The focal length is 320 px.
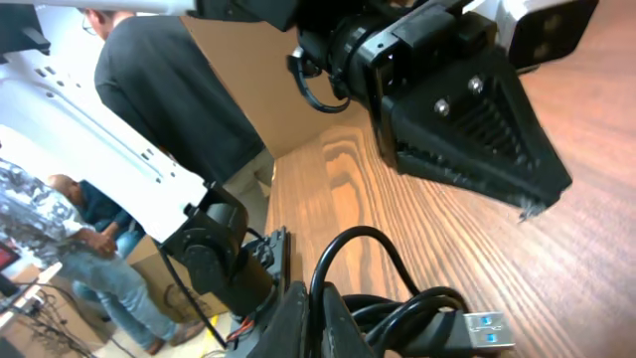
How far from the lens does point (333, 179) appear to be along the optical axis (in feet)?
1.991

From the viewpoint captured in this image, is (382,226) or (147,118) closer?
(382,226)

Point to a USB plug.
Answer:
(487, 328)

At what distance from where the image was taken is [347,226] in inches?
18.17

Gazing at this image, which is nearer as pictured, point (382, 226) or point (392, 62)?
point (392, 62)

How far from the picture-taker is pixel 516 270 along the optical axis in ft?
0.891

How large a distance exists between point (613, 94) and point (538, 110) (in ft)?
0.244

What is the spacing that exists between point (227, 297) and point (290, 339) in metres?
0.303

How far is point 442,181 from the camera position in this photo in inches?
7.13

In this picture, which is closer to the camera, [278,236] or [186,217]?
[186,217]

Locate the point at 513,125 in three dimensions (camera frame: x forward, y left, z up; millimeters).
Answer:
(151, -93, 25)

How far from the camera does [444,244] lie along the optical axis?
337 mm

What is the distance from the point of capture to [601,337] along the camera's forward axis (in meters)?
0.206

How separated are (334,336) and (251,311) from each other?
0.319m

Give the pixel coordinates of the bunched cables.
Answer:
(407, 310)

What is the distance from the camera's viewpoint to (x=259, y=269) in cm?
37.3

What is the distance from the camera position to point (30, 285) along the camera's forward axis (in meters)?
1.422

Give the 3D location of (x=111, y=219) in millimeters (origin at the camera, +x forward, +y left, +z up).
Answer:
(2251, 1429, -290)

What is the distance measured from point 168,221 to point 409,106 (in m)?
0.235
